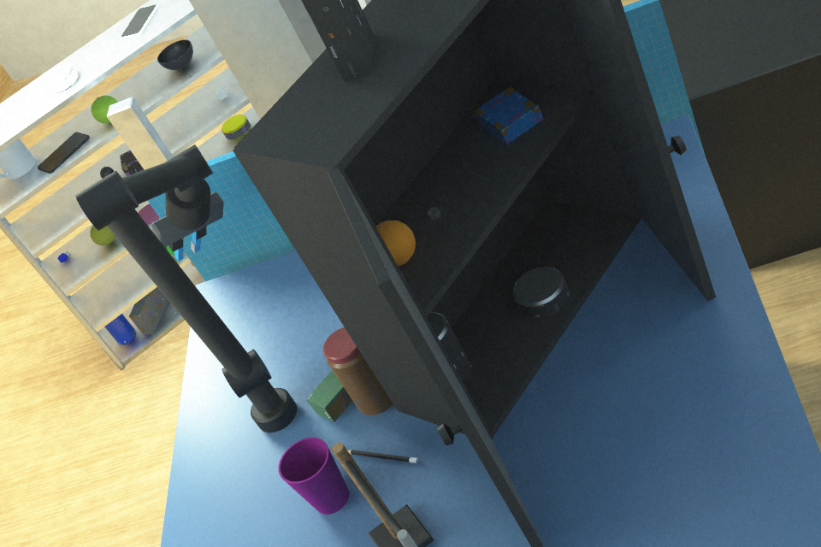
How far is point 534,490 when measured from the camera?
1.65 metres

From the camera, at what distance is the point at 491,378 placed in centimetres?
181.5

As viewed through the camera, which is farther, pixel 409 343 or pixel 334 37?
pixel 409 343

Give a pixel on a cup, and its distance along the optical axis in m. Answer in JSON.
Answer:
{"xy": [322, 485], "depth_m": 1.712}

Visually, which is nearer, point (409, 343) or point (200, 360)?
point (409, 343)

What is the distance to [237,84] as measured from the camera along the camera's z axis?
137.26 inches

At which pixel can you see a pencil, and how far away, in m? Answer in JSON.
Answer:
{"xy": [384, 456], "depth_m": 1.794}

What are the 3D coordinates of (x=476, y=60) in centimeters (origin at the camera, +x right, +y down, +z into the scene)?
(10.4, -33.4, 184.7)

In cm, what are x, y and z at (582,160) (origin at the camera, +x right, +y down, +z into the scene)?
(27.9, -18.4, 191.4)

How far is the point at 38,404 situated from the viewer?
3.59 metres

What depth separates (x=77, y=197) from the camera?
4.961ft

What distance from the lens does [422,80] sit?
176.2 cm

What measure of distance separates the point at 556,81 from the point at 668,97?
0.42 m

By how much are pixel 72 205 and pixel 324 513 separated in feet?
6.18

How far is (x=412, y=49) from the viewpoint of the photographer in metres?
1.52

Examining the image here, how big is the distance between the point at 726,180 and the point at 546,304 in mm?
1008

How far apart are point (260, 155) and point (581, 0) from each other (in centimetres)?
47.5

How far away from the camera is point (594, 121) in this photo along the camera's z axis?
1824 mm

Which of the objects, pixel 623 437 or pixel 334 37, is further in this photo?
pixel 623 437
